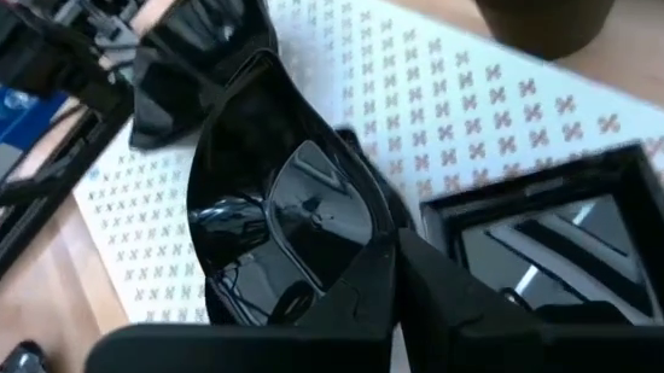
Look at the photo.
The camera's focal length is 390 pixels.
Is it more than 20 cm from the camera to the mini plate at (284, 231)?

no

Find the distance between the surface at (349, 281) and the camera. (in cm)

Looks like 7.3 cm.

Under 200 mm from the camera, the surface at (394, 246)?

yes

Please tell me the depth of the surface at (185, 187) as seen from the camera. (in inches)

Looks like 8.8 in.

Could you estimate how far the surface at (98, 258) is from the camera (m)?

Somewhere near 0.468 m.

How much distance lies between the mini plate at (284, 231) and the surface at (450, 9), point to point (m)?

roughly 0.301 m

